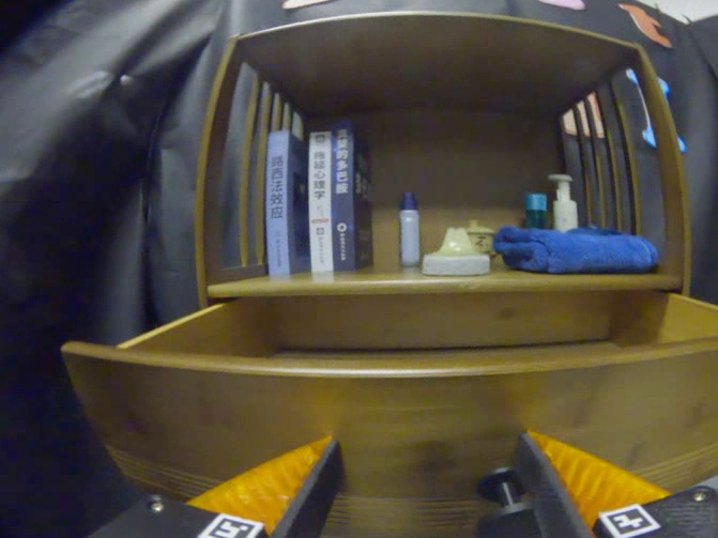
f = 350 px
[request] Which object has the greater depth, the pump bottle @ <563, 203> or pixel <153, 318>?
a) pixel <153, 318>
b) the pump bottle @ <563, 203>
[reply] a)
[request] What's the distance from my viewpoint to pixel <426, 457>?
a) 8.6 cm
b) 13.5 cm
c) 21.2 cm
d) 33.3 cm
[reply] b)
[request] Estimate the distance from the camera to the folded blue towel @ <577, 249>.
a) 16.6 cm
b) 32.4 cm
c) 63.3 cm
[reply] b)
